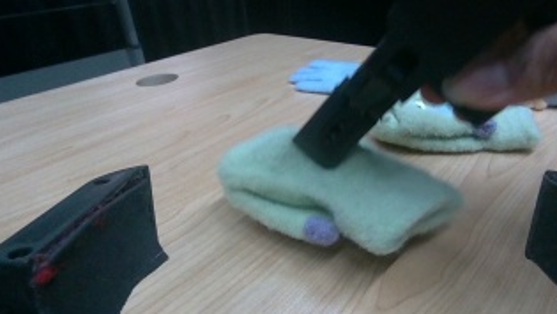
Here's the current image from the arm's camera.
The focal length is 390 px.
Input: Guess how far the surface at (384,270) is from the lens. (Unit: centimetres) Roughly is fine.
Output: 17cm
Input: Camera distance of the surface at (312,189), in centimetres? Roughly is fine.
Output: 18cm
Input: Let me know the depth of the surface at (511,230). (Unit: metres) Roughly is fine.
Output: 0.19m
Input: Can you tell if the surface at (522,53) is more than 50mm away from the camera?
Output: yep
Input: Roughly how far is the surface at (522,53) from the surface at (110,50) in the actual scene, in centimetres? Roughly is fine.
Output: 183cm
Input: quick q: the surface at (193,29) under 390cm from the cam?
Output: yep
